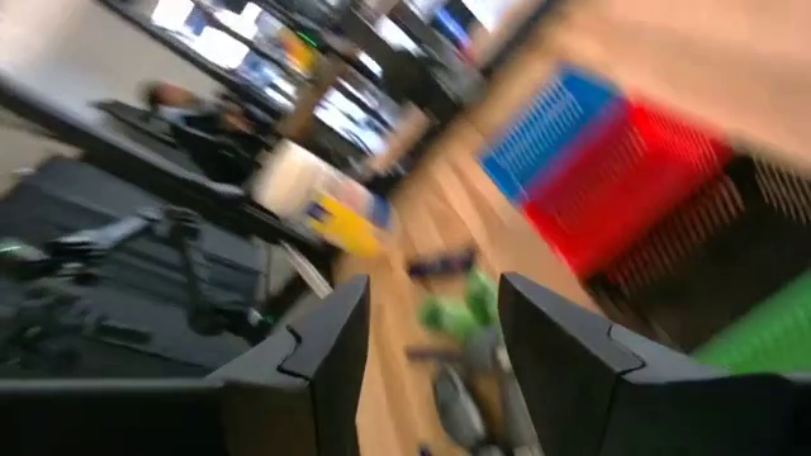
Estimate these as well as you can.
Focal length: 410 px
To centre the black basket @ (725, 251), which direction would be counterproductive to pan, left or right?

left

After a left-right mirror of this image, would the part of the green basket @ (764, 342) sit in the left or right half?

left

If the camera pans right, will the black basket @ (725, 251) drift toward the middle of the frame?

yes

